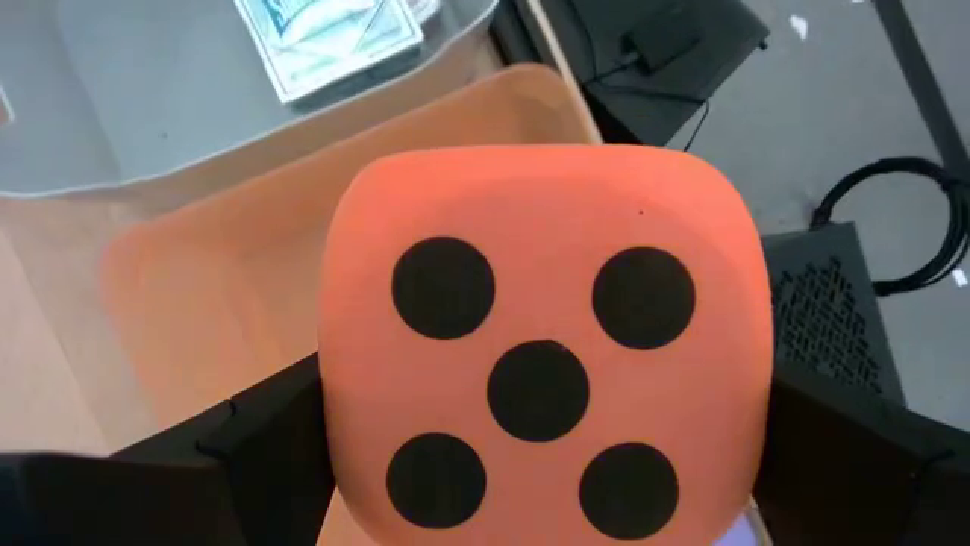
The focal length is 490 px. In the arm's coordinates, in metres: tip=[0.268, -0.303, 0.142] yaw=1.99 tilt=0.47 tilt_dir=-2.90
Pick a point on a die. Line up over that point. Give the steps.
Die: pixel (543, 294)
Spot straight below the gripper: (534, 359)
Gap right in the image ~ -0.005 m
Gap up in the image ~ 0.013 m
Image right, in the arm's axes = (cos(yaw), sin(yaw)) = (cos(1.99), sin(1.99)) = (-0.407, 0.913)
Image up, in the arm's axes = (-sin(yaw), cos(yaw)) = (-0.913, -0.407)
Move = gap right * image right + gap up * image up = -0.005 * (-0.407, 0.913) + 0.013 * (-0.913, -0.407) = (-0.010, -0.010) m
New position = tip + move = (0.268, -0.303) + (-0.010, -0.010) = (0.258, -0.313) m
Length of the move = sqrt((-0.010)**2 + (-0.010)**2) = 0.014 m
Already lined up (within 0.02 m)? 0.014 < 0.02, so yes
